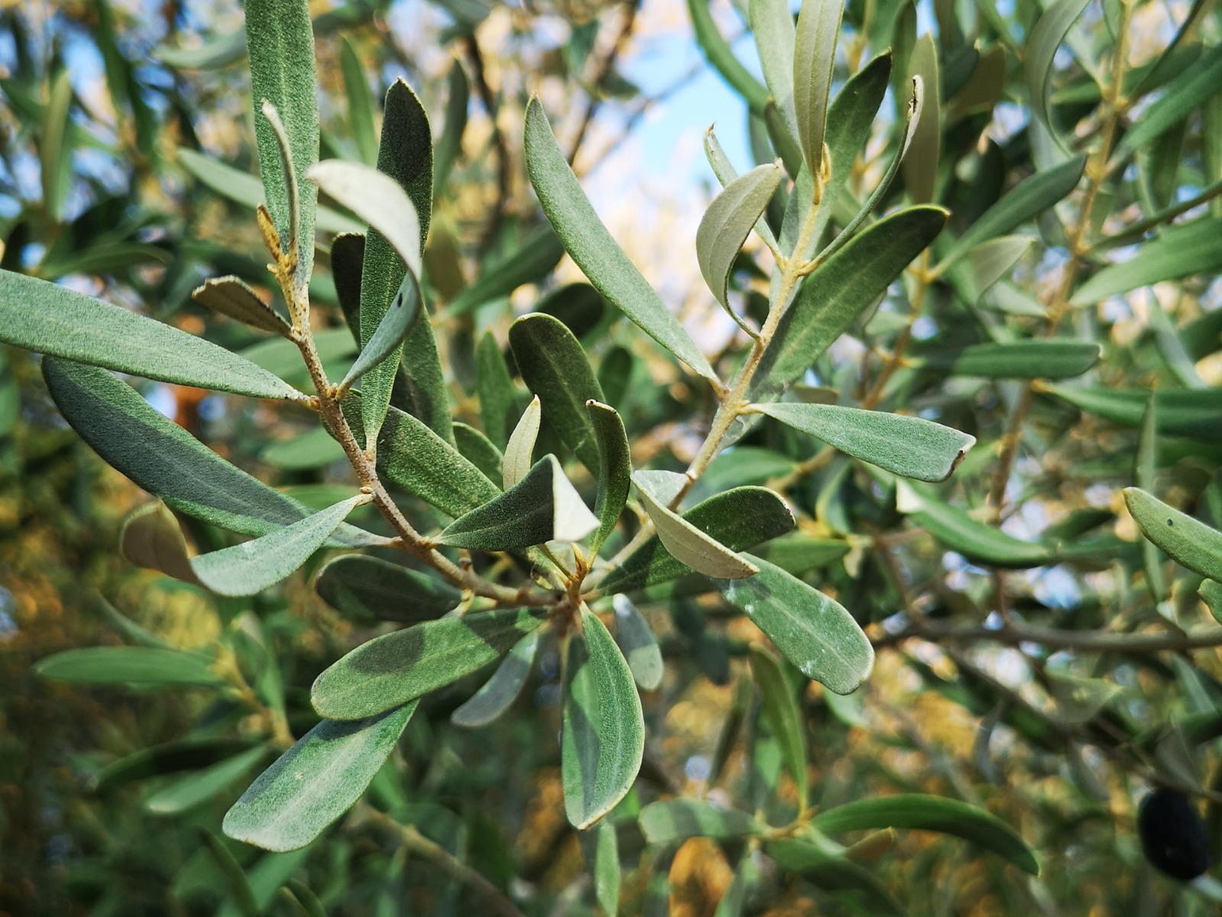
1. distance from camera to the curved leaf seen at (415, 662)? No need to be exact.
In camera coordinates, the curved leaf seen at (415, 662) has a depth of 18cm.
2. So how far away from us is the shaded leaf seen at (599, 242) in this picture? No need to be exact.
Looking through the camera, the shaded leaf seen at (599, 242) is about 18cm away.
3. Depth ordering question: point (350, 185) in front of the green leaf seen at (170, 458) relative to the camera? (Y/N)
Y
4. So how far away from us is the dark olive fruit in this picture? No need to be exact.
In this image, the depth of the dark olive fruit is roughly 26cm.
